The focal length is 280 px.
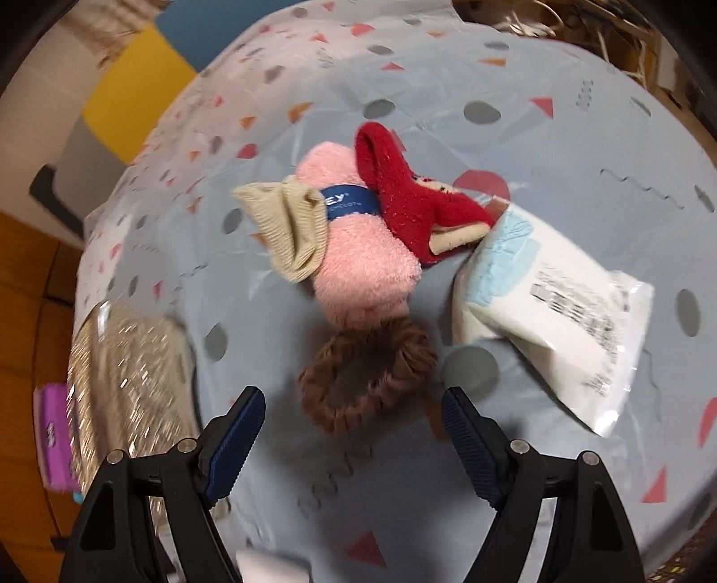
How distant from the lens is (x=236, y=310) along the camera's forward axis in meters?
0.180

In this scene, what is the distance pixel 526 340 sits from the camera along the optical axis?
0.293ft

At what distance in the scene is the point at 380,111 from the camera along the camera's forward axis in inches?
6.87

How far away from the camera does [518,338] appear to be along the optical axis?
0.305ft

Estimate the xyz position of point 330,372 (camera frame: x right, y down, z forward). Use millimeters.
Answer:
(-10, 27, 122)

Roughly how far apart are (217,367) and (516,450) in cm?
18.3

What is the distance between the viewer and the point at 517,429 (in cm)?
9.6

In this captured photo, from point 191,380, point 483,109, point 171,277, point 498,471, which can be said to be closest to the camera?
point 498,471

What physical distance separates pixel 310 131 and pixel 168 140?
0.566 metres

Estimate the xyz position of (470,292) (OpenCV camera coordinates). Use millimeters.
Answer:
(47, -8, 103)

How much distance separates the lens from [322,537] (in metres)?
0.116

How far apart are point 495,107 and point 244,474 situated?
0.304 meters

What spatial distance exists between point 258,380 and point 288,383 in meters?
0.023

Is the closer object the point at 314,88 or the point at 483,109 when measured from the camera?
the point at 483,109

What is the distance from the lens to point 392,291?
109 millimetres

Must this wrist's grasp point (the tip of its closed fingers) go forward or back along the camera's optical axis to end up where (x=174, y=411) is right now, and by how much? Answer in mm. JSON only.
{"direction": "forward", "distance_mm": 21}

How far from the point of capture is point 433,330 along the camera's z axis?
0.124 meters

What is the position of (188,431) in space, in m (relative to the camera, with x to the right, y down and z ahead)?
(-0.113, 0.081, 0.153)

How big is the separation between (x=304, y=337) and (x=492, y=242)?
108 millimetres

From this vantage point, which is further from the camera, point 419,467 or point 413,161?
point 413,161

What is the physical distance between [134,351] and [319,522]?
0.157m

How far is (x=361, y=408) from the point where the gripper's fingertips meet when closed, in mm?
16

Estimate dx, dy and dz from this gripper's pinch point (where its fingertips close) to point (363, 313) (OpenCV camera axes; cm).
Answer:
(0.4, -3.7, -1.5)

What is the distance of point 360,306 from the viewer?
0.113 meters

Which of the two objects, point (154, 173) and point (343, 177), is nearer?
point (343, 177)

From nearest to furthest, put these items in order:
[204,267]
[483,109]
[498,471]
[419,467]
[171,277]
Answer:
1. [498,471]
2. [419,467]
3. [483,109]
4. [204,267]
5. [171,277]

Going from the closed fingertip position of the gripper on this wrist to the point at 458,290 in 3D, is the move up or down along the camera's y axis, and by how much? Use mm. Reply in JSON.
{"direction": "up", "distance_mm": 46}
